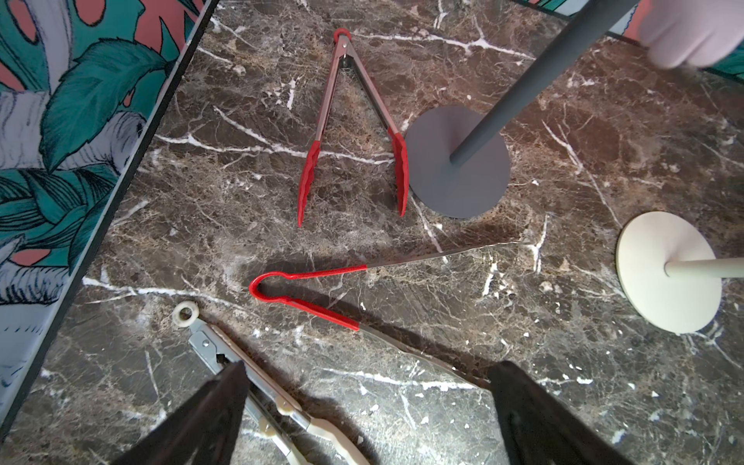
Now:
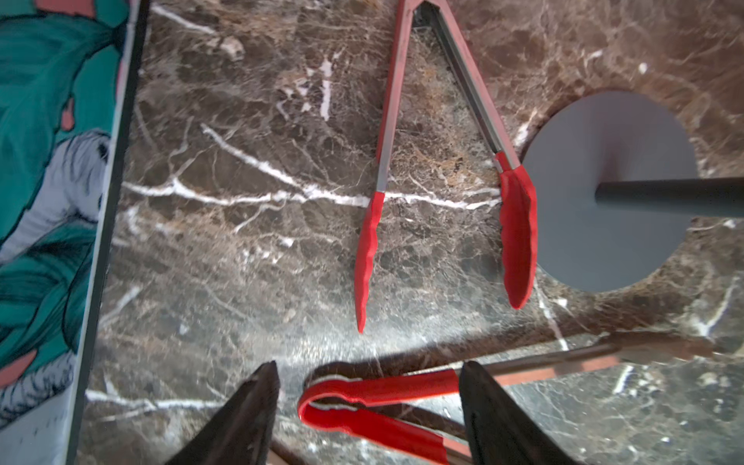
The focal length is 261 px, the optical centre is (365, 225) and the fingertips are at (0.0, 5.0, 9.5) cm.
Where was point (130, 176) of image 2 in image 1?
[161, 131]
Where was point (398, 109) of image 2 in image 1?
[330, 102]
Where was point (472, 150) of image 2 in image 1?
[376, 131]
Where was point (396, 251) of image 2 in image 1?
[329, 186]
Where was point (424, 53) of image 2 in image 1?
[348, 81]
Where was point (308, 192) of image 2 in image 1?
[274, 147]
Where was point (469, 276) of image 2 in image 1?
[377, 206]
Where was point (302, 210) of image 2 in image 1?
[269, 158]
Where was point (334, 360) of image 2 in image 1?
[281, 260]
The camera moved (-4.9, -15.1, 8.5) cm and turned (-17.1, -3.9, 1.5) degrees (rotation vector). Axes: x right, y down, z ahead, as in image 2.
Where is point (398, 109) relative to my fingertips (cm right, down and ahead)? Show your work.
Match in image 1: (330, 102)
Lens distortion: small, but non-square pixels can throw off triangulation
Estimated depth ≈ 18.1 cm
Right of the camera ≈ 2.3 cm
Down from the camera ≈ -7.5 cm
From the fingertips = (right, down, depth) - fingertips = (2.3, -7.5, 18.1) - (0.0, 5.0, 9.5) = (2.3, -12.5, 8.6) cm
Between the fingers? no
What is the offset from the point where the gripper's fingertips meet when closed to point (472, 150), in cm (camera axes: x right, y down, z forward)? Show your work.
Match in image 1: (376, 131)
Lens distortion: small
With the camera's turn undone = (376, 131) rotated by (17.1, 3.9, -1.5) degrees = (393, 28)
Parallax in y = 28 - 150 = -122 px
Pixels from centre = 28 - 225 = -197 px
Depth = (focal length · move down - pixels from centre · move ahead) / parallax = (261 · (-15.1) - (-197) · 8.5) / (-122) = (-3941.1 - (-1674.5)) / (-122) = -2266.6 / (-122) = 18.6 cm
Right of the camera ≈ 7.6 cm
Down from the camera ≈ -5.1 cm
From the fingertips = (right, down, depth) - fingertips = (7.6, -5.1, 18.6) - (0.0, 5.0, 9.5) = (7.6, -10.1, 9.1) cm
Between the fingers? no
